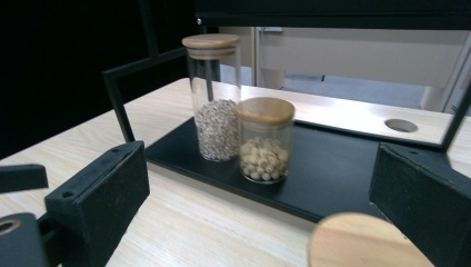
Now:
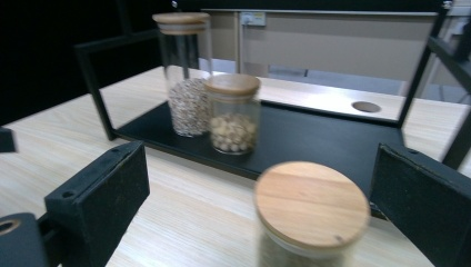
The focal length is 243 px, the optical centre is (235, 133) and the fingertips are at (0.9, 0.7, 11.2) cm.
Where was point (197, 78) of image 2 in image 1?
[224, 99]
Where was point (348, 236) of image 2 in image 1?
out of view
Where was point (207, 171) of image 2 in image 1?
[237, 202]
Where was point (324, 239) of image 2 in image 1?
out of view
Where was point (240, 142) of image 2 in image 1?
[272, 171]
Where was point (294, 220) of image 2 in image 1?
out of view
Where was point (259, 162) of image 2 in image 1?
[292, 194]
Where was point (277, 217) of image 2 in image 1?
out of view
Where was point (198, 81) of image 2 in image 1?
[226, 104]
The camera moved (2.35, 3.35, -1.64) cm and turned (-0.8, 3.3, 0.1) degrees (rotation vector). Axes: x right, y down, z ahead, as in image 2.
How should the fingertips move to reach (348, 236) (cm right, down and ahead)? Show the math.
Same point in image 1: out of view, so can't triangulate
Depth: about 14.5 cm
Right of the camera = (x - centre x) * depth / focal length = (348 - 235) * 14.5 / 243 = 6.7 cm
Down from the camera = (y - centre y) * depth / focal length = (236 - 133) * 14.5 / 243 = 6.1 cm
From the fingertips = (right, down, depth) - fingertips = (6.7, 6.1, 14.5) - (0.9, 0.7, 11.2) = (5.8, 5.4, 3.3) cm
Would closing now pinch that exact spot? no
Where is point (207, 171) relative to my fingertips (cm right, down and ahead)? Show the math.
Same point in image 1: (237, 202)
Lens distortion: small
With the camera's turn undone = (237, 202) rotated by (0.8, -3.3, -0.1) degrees = (223, 198)
Parallax in y = 198 - 171 = 27 px
Pixels from centre = 198 - 133 = 65 px
Depth = (focal length * move down - pixels from centre * move ahead) / parallax = (243 * 3.35 - 65 * (-1.64)) / 27 = (814.05 - (-106.6)) / 27 = 920.65 / 27 = 34.1 cm
Right of the camera = (x - centre x) * depth / focal length = (207 - 235) * 34.1 / 243 = -3.9 cm
Down from the camera = (y - centre y) * depth / focal length = (171 - 133) * 34.1 / 243 = 5.3 cm
From the fingertips = (right, down, depth) - fingertips = (-3.9, 5.3, 34.1) - (0.9, 0.7, 11.2) = (-4.8, 4.6, 22.9) cm
Would closing now pinch that exact spot? no
